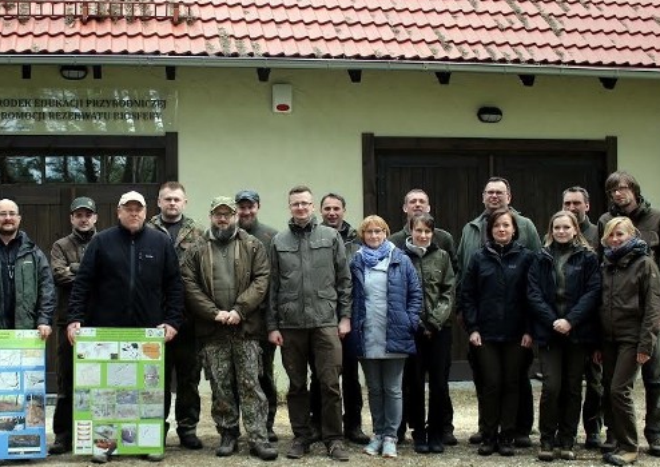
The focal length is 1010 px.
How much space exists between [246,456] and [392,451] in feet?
3.14

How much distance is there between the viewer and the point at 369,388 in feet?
21.9

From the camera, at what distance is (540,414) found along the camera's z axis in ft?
22.0

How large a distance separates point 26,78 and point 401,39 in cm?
356

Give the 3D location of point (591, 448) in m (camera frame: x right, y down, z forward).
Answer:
(1.81, 1.50, 7.05)

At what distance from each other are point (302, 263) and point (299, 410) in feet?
3.29

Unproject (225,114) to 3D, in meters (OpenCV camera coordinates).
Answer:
(-1.00, -1.14, 9.57)

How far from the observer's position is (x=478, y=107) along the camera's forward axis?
10118 millimetres

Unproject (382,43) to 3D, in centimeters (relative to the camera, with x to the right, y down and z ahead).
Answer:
(50, -181, 960)

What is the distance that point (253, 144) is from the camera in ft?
31.6

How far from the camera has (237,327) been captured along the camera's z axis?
261 inches

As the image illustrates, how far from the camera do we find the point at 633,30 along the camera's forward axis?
34.3ft

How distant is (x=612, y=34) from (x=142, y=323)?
6160 mm

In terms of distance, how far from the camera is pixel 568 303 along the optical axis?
665 centimetres

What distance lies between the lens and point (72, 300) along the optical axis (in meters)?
6.46

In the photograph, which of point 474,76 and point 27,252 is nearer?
point 27,252

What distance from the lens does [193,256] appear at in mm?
6651

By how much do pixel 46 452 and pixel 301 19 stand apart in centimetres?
513

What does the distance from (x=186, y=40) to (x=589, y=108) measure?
418 cm

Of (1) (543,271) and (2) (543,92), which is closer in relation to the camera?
(1) (543,271)
